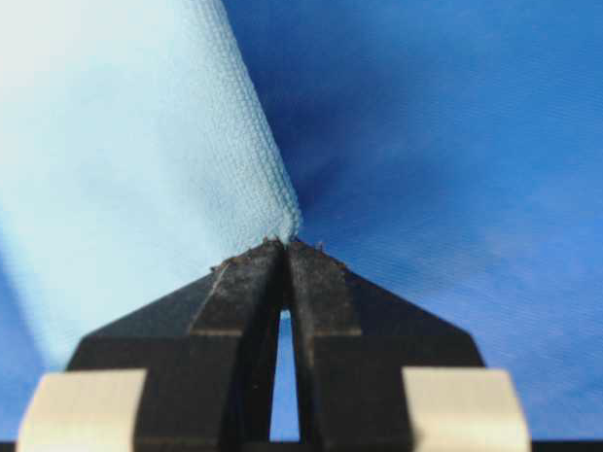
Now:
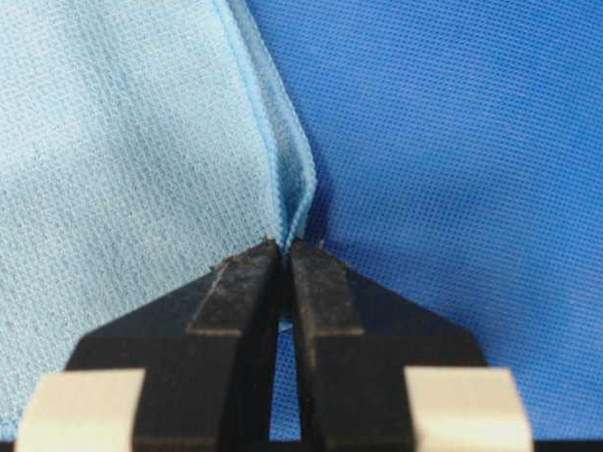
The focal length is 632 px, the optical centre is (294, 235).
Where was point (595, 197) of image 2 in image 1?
out of view
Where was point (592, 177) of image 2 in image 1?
out of view
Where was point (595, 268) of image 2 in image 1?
out of view
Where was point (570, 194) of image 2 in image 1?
out of view
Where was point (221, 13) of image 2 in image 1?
out of view
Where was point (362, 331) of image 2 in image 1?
on the gripper
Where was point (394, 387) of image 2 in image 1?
on the gripper
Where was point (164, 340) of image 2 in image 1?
on the gripper
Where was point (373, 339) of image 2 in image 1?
on the gripper
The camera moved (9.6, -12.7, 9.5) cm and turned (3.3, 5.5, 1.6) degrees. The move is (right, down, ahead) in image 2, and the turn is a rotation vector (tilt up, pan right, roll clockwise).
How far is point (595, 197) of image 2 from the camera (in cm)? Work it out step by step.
Match in image 1: out of view, so can't triangulate
Depth by eye ~ 16.6 cm
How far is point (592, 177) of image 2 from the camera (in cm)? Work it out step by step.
Match in image 1: out of view, so can't triangulate
Depth by eye ~ 16.6 cm
